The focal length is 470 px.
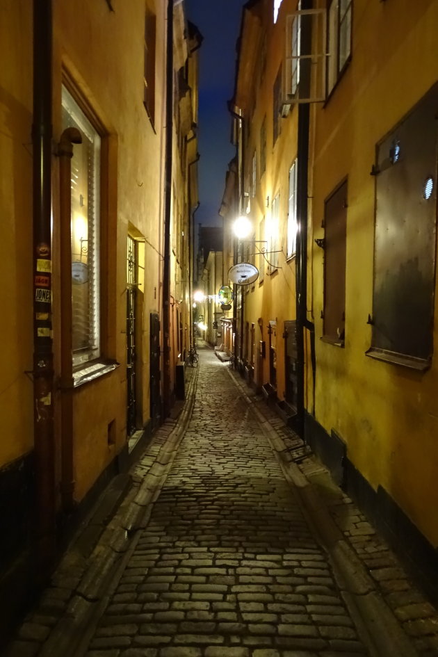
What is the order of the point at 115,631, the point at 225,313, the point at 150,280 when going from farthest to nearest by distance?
the point at 225,313 → the point at 150,280 → the point at 115,631

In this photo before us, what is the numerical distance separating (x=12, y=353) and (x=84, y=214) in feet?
9.22

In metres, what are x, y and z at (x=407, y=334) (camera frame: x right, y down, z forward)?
(1.70, 0.05, 4.24)

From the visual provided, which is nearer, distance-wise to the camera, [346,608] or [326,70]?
[346,608]

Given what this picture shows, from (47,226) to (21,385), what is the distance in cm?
124

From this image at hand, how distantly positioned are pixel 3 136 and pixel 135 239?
17.9 feet

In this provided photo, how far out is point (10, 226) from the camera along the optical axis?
3340mm

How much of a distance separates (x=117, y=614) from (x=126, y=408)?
3.97 m

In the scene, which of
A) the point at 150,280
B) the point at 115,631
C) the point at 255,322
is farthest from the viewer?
the point at 255,322

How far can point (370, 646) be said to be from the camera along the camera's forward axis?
323 centimetres

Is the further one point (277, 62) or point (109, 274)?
point (277, 62)

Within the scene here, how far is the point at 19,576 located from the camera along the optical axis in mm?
3406

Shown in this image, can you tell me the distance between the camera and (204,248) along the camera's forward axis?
66.9m

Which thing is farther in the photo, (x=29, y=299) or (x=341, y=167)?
(x=341, y=167)

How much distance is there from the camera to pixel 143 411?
28.5 feet

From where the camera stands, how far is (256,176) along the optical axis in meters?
17.5

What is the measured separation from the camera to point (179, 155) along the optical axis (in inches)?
728

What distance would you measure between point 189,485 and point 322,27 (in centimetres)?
775

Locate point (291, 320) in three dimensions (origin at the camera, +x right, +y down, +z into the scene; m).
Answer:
(1.57, -0.17, 10.13)

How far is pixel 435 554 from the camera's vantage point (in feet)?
11.6

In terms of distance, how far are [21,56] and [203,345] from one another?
5633cm

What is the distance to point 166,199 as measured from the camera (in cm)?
1174

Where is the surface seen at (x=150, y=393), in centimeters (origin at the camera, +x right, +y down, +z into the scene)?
(-140, 132, 956)
